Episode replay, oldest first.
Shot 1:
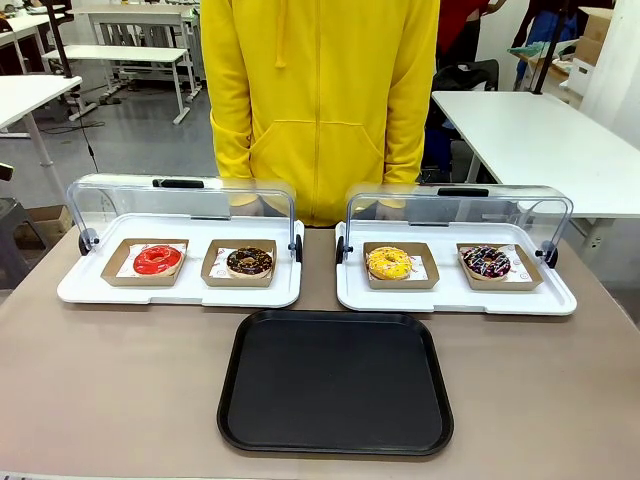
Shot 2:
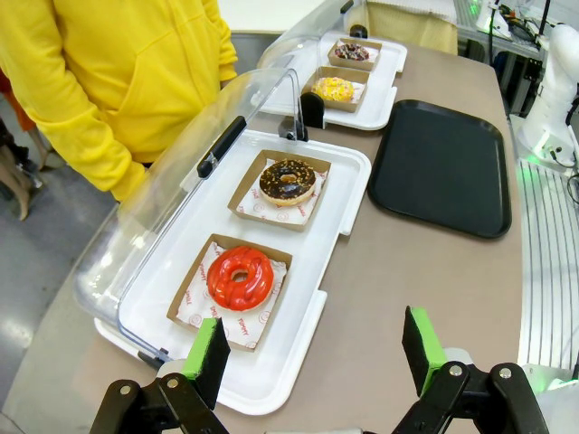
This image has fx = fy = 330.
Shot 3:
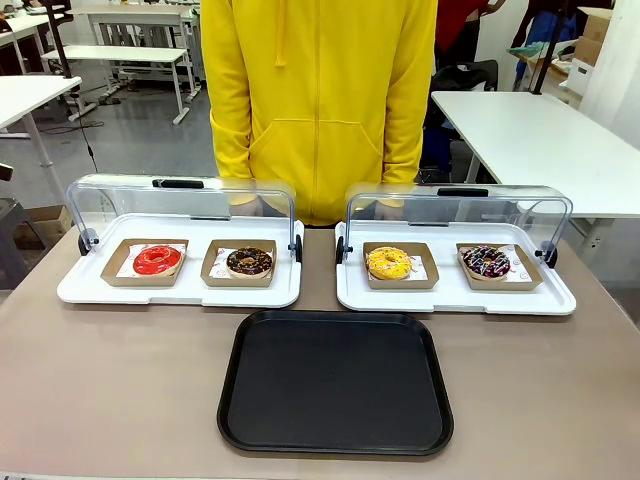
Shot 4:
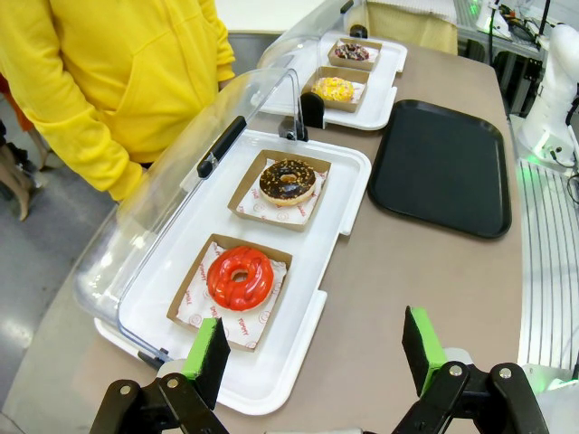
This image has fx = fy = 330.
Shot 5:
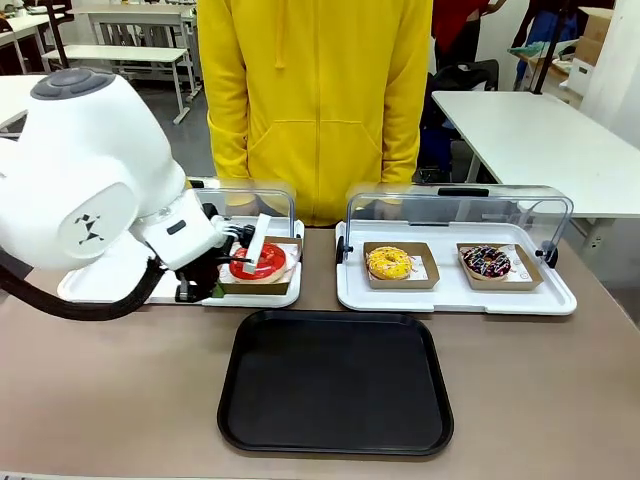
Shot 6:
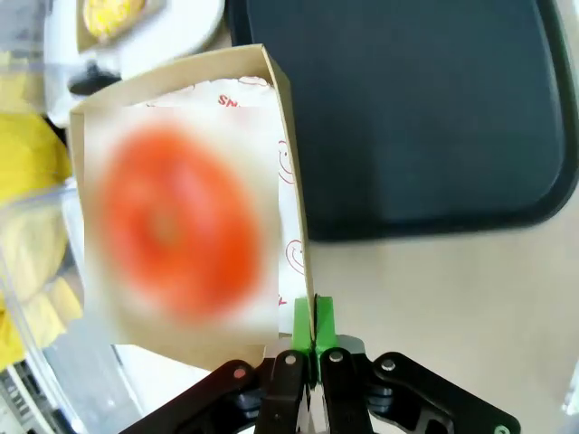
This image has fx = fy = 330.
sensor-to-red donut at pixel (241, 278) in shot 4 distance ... 17.5 in
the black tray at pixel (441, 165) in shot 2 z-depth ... 22.5 in
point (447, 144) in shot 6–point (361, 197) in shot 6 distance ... 3.2 in
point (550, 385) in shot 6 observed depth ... 9.4 in
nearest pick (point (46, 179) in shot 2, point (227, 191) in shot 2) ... point (227, 191) in shot 2
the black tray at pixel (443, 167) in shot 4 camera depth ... 22.4 in
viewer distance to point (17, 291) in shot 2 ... 61.1 in
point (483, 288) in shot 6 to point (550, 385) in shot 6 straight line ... 6.0 in
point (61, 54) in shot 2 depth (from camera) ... 15.6 in
